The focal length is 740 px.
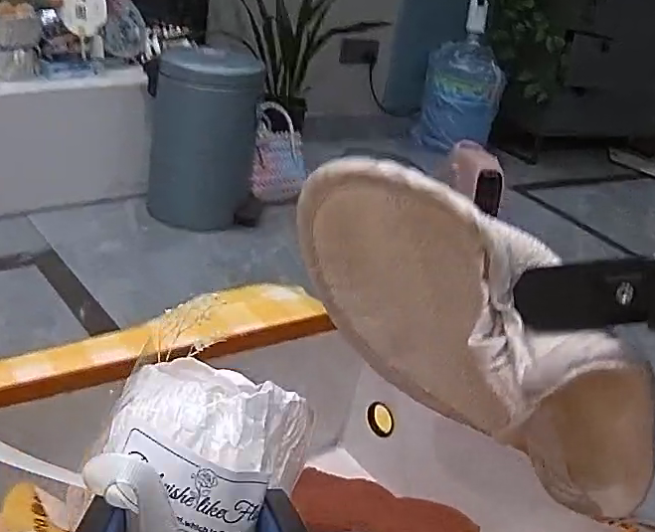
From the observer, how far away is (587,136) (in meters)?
2.899

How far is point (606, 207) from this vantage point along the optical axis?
2475mm

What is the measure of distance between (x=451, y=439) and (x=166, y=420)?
31.2 centimetres

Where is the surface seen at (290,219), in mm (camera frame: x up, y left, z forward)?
(116, 90, 1852)

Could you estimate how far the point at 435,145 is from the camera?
253.7cm

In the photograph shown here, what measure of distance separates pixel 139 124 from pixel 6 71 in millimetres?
343

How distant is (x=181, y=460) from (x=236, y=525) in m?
0.015

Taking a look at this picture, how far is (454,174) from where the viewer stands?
6.226ft

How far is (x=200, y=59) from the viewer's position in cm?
157.2

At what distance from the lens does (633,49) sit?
282.4cm

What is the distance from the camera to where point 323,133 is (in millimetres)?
2416

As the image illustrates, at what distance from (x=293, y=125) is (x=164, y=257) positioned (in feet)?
1.981

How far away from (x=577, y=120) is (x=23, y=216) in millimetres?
2113

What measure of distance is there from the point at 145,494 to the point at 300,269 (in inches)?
59.40

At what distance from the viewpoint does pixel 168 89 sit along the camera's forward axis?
157.8 centimetres

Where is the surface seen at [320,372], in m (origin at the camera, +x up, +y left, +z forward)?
(-0.063, 0.004, 0.440)

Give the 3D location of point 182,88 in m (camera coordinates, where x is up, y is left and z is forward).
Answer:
(0.385, 0.303, 1.554)

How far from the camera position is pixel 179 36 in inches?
71.53
